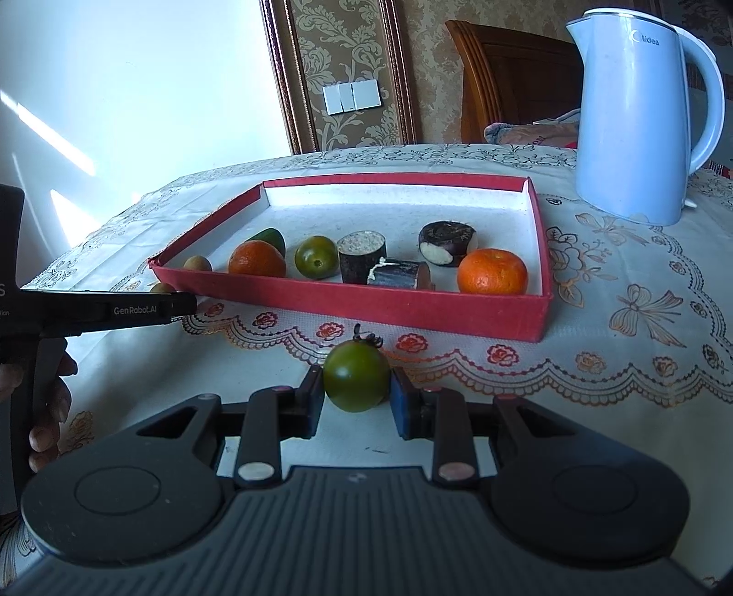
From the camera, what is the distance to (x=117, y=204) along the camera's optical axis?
2.800ft

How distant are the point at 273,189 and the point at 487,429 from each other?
1.280 feet

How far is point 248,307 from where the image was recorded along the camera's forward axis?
0.251 m

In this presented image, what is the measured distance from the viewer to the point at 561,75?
3.582ft

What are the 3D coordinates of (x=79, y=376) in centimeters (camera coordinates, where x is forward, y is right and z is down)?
(20.9, -23.1, 7.2)

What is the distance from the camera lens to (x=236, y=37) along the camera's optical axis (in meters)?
0.733

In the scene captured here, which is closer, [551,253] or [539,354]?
[539,354]

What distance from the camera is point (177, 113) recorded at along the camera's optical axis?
80.5 cm

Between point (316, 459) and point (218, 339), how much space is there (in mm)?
121

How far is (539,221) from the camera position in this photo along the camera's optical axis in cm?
22.4

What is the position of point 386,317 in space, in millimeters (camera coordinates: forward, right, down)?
(205, 19, 17)

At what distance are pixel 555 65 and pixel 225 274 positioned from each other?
161.7 cm

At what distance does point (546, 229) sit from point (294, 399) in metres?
0.276

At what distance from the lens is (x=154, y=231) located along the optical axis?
0.460 m

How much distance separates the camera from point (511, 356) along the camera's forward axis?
172mm

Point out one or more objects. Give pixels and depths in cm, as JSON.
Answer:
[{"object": "green round tomato", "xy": [356, 377], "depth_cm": 13.1}]

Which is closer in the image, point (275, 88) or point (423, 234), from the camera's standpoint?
point (423, 234)

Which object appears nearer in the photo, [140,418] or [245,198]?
[140,418]
